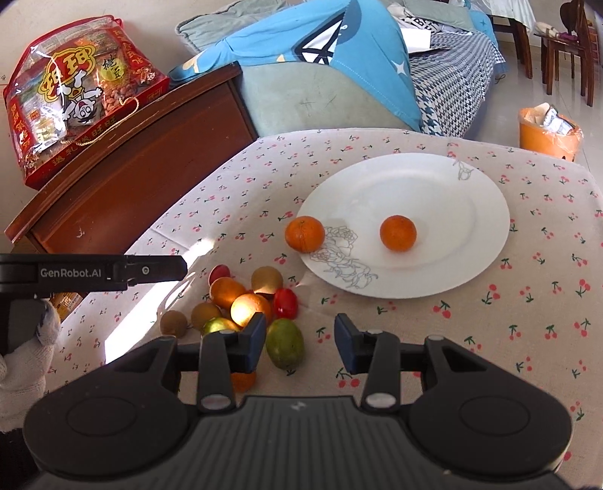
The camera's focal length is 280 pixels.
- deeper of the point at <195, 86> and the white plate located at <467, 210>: The point at <195, 86>.
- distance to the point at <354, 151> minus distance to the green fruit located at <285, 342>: 20 cm.
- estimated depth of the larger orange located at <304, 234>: 23 cm.
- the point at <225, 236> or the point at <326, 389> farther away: The point at <225, 236>.
